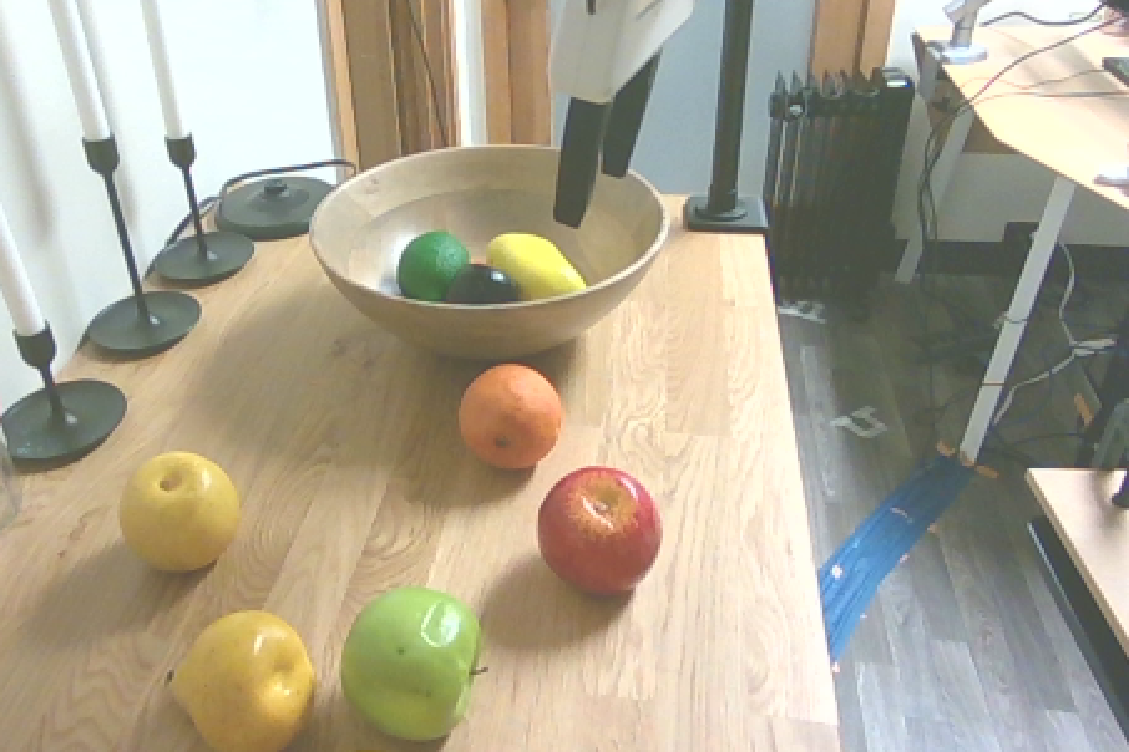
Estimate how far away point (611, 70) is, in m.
0.518
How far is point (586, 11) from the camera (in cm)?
50.7
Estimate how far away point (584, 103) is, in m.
0.567
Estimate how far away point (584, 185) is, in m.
0.601
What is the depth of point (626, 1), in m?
0.501
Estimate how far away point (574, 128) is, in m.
0.581
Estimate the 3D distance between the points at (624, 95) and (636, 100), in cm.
0.9
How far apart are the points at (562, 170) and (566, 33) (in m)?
0.107
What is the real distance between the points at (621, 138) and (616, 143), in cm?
0.5
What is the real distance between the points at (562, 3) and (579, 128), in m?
0.088
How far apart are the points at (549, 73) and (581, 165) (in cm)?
8.2
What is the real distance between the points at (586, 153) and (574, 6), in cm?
10.3
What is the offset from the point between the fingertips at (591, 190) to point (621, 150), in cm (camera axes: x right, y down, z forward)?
2.4, -2.9, 2.1
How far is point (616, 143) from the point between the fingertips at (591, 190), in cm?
4.5
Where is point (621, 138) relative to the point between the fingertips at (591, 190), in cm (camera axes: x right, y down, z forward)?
2.3, -3.7, 1.7
